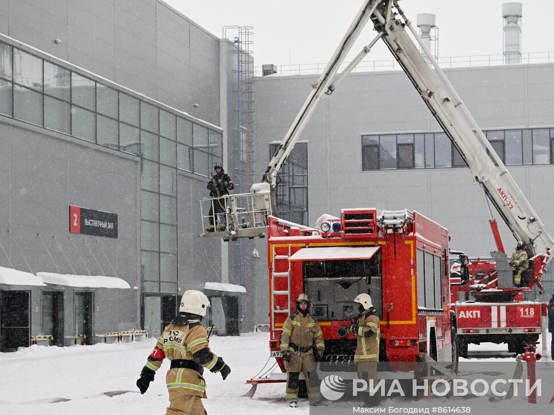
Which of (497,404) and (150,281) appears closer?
(497,404)

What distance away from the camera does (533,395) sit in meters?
13.8

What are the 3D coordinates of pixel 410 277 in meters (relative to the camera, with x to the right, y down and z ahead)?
(2.08, 1.10, 14.68)

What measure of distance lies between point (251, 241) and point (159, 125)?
10568 mm

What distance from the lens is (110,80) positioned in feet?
131

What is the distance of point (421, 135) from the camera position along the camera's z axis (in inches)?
2024

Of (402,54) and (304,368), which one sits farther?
(402,54)

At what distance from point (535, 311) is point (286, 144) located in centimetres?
757

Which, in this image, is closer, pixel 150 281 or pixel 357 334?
pixel 357 334

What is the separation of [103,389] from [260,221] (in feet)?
33.9

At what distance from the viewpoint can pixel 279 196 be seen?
2055 inches

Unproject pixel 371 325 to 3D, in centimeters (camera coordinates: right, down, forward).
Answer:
(137, 171, 1359)

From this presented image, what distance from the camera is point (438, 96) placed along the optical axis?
24.5m

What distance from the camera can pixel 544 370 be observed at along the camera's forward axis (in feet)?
64.0

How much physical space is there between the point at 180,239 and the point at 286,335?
3124 cm

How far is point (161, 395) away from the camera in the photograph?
15992mm

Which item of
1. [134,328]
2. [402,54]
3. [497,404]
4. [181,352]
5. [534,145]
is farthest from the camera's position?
[534,145]

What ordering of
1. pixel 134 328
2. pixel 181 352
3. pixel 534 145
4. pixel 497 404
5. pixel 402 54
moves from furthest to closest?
pixel 534 145 > pixel 134 328 > pixel 402 54 > pixel 497 404 > pixel 181 352

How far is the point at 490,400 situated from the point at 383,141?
3864 centimetres

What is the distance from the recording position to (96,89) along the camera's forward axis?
3879 cm

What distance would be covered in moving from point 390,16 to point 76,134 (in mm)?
17644

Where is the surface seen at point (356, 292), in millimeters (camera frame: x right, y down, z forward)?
(1318, 1409, 15640)

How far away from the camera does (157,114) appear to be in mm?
43880
